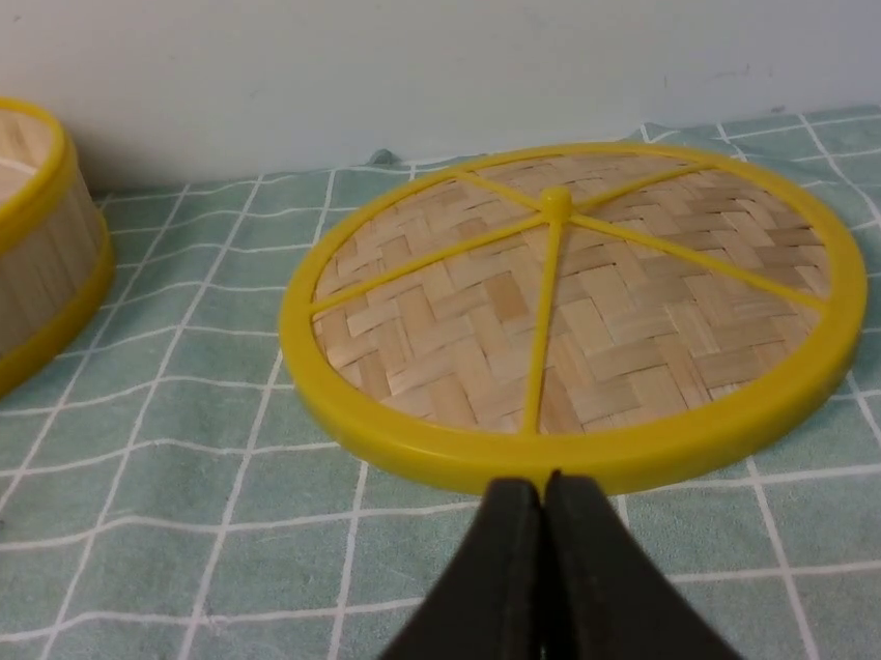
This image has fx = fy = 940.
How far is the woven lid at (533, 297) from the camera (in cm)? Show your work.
Actual size: about 21.0 cm
Endpoints: (309, 321), (833, 266)
Size in pixels = sqrt((833 - 309)^2 + (321 - 266)^2) = 527 px
Distance from the camera = focal length * actual size / size in pixels = 940 * 21.0 / 527 = 37.5 cm
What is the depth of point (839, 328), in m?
0.339
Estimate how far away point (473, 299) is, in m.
0.373
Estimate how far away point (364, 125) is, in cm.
52.4
